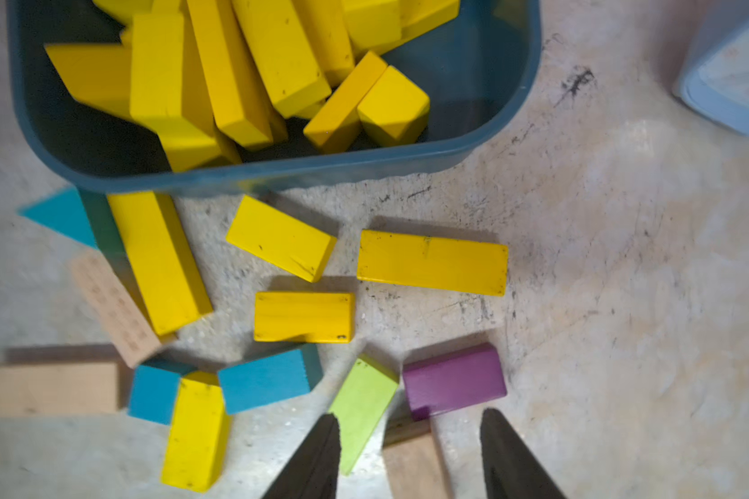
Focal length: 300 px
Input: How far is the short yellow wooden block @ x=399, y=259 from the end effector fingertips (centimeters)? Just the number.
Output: 10.5
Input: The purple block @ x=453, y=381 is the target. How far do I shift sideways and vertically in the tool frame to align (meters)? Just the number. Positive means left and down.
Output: -0.027, 0.052
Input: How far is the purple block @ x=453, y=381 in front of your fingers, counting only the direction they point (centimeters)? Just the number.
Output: 7.2
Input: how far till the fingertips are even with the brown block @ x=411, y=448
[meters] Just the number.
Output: 0.044
